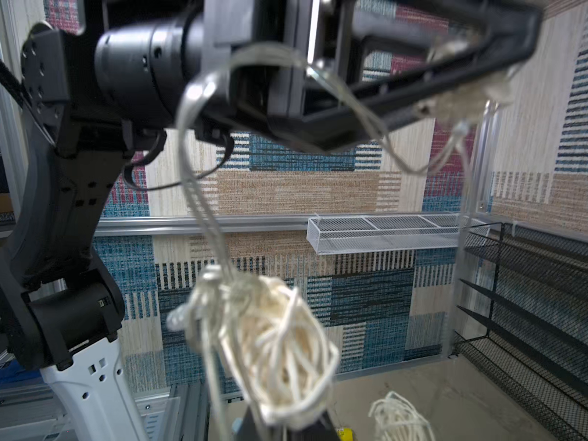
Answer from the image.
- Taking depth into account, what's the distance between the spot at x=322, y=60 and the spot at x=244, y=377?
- 101 mm.
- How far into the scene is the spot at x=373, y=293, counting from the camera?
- 705 mm.
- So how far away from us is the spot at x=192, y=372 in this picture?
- 618 mm.
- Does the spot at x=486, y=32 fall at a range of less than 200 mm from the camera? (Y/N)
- Y.
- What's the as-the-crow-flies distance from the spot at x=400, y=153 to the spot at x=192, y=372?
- 735 mm.
